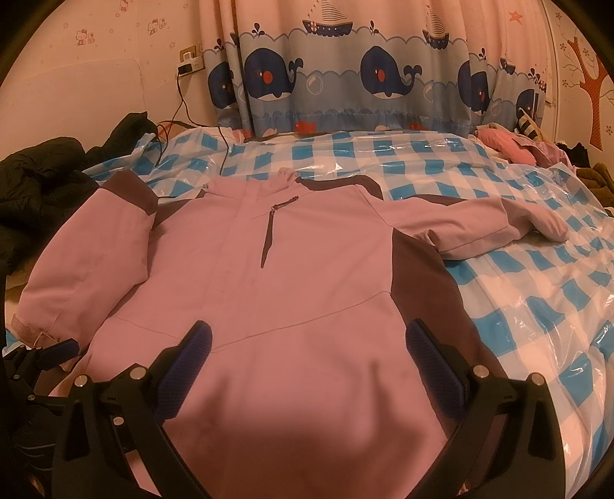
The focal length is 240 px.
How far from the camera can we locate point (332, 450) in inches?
4.72

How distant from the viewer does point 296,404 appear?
5.90 inches

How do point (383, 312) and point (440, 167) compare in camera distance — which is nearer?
point (383, 312)

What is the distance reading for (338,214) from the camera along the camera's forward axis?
338 mm

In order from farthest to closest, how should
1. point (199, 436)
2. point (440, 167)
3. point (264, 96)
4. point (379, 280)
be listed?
point (264, 96)
point (440, 167)
point (379, 280)
point (199, 436)

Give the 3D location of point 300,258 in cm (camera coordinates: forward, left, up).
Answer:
(28.0, 0.8, -0.2)

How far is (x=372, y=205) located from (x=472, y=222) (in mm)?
152

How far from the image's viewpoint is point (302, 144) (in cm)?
63.1

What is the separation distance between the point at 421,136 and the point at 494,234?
1.547 feet

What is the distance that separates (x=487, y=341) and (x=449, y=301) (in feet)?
0.255

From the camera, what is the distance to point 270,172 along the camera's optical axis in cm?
56.3

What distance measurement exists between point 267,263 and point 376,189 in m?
0.236

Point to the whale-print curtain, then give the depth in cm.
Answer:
(345, 85), 72.3 cm

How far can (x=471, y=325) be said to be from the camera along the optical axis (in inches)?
6.90

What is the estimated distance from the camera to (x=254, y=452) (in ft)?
0.398

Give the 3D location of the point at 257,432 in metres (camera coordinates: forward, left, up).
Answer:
(0.134, 0.036, -0.126)

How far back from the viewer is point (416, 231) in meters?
0.284

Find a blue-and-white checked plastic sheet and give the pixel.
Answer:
[537, 292]

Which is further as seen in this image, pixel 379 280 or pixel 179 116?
pixel 179 116
